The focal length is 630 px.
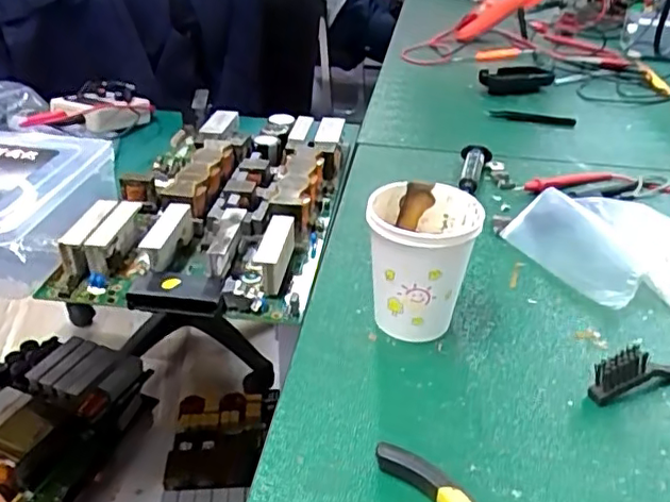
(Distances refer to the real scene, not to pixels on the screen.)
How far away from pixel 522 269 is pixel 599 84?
0.584 meters

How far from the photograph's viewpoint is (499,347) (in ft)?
1.403

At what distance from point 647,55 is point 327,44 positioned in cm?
140.0

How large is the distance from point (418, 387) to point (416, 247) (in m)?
0.089

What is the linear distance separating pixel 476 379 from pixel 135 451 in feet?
2.557

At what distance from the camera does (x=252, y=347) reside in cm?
144.0

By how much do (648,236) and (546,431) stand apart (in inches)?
10.36

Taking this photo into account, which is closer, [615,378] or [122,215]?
[615,378]

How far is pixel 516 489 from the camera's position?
0.329m

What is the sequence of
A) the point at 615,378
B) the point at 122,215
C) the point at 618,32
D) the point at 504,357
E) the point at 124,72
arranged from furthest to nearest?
the point at 618,32 > the point at 124,72 > the point at 122,215 > the point at 504,357 > the point at 615,378

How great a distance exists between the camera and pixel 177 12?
837 mm

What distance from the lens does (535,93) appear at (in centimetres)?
91.5

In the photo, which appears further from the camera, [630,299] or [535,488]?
[630,299]

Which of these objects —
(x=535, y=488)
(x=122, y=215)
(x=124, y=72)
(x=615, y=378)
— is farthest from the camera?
(x=124, y=72)

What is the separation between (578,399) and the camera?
1.265 feet

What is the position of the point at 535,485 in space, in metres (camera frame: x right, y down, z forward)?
(0.105, 0.123, 0.330)

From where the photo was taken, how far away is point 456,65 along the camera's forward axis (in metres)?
1.027

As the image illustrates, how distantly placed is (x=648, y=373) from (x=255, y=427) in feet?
2.659

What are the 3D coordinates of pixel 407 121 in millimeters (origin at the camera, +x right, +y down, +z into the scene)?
(92, -163, 792)

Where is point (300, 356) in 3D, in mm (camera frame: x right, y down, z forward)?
(-23, 69, 412)

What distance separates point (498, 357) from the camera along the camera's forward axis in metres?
0.420

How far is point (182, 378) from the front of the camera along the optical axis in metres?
1.469
